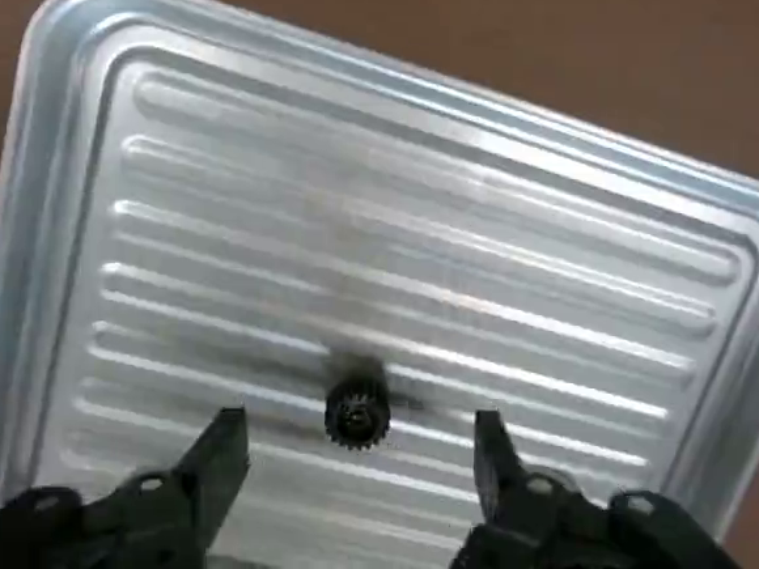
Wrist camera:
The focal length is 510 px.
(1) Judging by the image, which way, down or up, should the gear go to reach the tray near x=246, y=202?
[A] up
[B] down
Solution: A
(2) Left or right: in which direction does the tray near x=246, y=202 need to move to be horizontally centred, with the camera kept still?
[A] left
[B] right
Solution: B
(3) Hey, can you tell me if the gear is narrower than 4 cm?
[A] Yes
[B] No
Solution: A
